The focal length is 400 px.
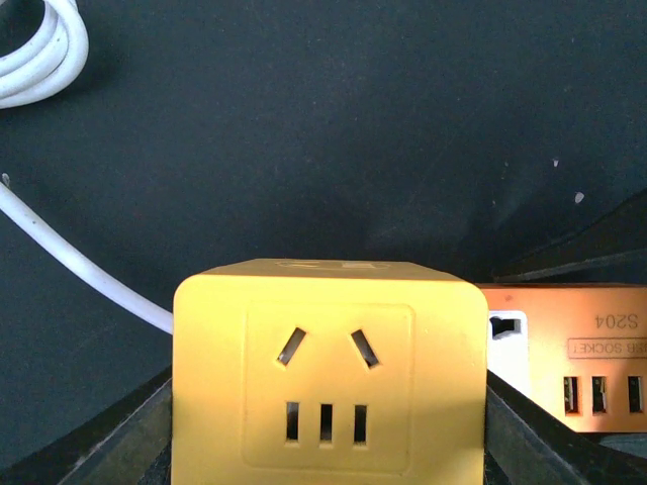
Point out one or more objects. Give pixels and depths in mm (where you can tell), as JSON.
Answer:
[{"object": "cord", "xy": [61, 254]}, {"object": "yellow cube", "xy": [329, 375], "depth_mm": 70}]

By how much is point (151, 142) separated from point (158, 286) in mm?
60

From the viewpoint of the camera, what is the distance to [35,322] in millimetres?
162

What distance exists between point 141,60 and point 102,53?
0.055ft

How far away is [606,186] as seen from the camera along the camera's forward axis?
0.16 metres

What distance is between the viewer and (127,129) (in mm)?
164

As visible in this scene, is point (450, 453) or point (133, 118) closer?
point (450, 453)

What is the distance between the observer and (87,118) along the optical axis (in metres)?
0.16

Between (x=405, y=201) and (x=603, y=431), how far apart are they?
0.11 meters

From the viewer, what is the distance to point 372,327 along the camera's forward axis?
7.0 cm

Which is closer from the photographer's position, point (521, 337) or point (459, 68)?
point (521, 337)

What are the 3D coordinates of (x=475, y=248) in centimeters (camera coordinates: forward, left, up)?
(16.2, -6.2, -0.1)

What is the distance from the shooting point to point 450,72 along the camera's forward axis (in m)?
0.16

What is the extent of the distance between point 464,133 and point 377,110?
37 mm

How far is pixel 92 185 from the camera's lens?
6.43 inches

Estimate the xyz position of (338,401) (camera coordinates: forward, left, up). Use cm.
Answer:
(7.0, -0.2, -2.8)

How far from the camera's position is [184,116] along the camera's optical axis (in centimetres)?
16.4

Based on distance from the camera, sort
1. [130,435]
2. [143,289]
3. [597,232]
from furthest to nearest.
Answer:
[143,289] → [597,232] → [130,435]
